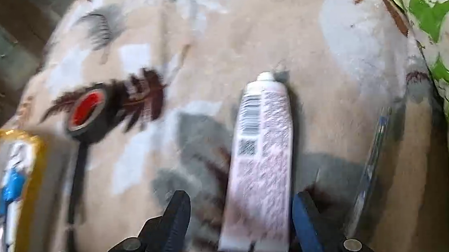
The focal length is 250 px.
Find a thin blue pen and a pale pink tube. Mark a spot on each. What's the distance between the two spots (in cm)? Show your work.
Thin blue pen: at (371, 169), depth: about 11.9 cm
Pale pink tube: at (259, 169), depth: about 13.3 cm
Difference in the image plane: about 5.9 cm
Depth difference = 13.3 - 11.9 = 1.4 cm
Distance = sqrt(difference in the image plane^2 + depth difference^2) = sqrt(5.9^2 + 1.4^2) = 6.1 cm
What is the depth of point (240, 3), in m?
0.19
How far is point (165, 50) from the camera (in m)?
0.20
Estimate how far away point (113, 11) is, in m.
0.30
